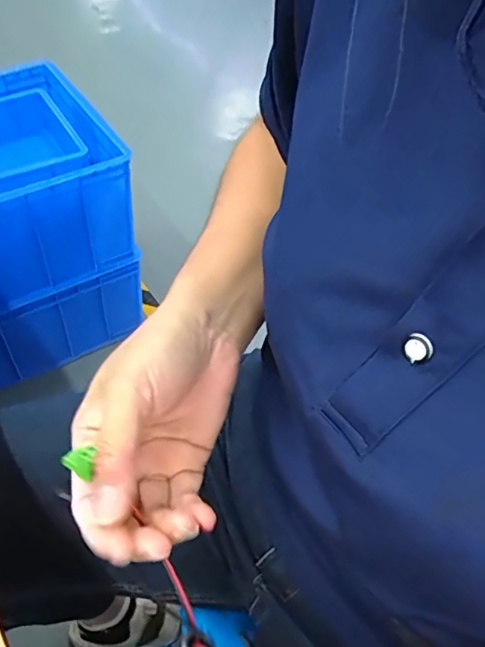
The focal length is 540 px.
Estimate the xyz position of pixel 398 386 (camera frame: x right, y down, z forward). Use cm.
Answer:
(6.0, 2.5, 21.4)

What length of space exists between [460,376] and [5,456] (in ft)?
1.568

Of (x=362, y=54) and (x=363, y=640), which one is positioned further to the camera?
(x=363, y=640)

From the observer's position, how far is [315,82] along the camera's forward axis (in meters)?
0.266

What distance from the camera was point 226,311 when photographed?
320mm

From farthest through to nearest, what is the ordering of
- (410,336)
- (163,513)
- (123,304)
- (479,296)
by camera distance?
(123,304) > (163,513) > (410,336) > (479,296)

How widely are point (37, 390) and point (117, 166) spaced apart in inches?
21.85

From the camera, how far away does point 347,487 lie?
0.239 metres

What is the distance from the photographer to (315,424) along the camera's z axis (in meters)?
0.245

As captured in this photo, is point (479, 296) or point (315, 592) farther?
point (315, 592)

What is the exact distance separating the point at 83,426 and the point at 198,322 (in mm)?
82

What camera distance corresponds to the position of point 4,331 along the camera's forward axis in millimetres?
1060

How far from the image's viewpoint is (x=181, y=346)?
277 millimetres

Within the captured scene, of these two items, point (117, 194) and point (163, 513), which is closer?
point (163, 513)

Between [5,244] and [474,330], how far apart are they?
2.973 feet

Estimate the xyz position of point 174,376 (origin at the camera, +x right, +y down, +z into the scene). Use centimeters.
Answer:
(-3.5, 2.7, 27.0)

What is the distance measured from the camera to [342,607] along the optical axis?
30.2 cm

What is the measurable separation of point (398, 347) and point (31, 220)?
2.841 feet

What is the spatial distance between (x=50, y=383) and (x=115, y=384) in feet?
3.433

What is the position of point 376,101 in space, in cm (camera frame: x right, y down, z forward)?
(5.0, -8.3, 22.9)

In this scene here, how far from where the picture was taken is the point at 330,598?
0.308 meters

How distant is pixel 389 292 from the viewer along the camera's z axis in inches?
8.58

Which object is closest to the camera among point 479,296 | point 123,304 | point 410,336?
point 479,296
